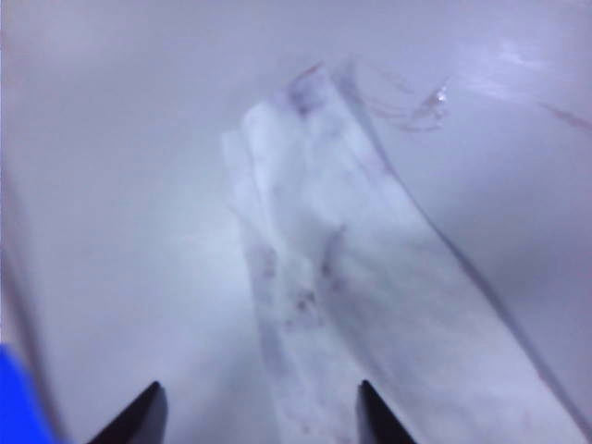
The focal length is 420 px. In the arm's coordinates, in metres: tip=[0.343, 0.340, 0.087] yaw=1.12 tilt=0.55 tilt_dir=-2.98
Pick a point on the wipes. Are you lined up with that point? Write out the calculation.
Wipes: at (343, 278)
Where the gripper would land: (336, 305)
Offset right in the picture ≈ 0.003 m
Offset up in the picture ≈ 0.010 m
Picture right, in the arm's axes = (cos(yaw), sin(yaw)) = (cos(1.12), sin(1.12)) = (0.436, 0.900)
Picture up, in the arm's axes = (-sin(yaw), cos(yaw)) = (-0.900, 0.436)
Move = offset right × picture right + offset up × picture up = 0.003 × (0.436, 0.900) + 0.010 × (-0.900, 0.436) = (-0.008, 0.007) m
Target = tip + move = (0.343, 0.340) + (-0.008, 0.007) = (0.335, 0.347) m
Distance to move = √((-0.008)² + 0.007²) = 0.011 m
Lined up (within 0.02 m)? 0.011 < 0.02, so yes
